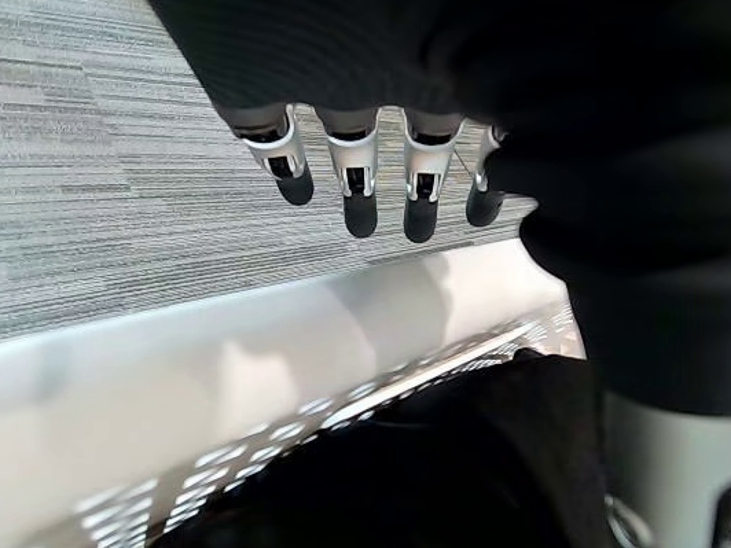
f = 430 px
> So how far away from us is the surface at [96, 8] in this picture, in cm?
75.1 centimeters.
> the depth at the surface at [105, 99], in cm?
67.6 centimeters.
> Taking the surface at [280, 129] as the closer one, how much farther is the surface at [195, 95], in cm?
63.4 centimeters.
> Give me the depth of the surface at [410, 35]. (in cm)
6.2 centimeters.
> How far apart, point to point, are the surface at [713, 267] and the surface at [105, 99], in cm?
79.8 centimeters.
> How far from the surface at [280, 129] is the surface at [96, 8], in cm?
84.4 centimeters.
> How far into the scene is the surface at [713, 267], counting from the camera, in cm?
4.4 centimeters.
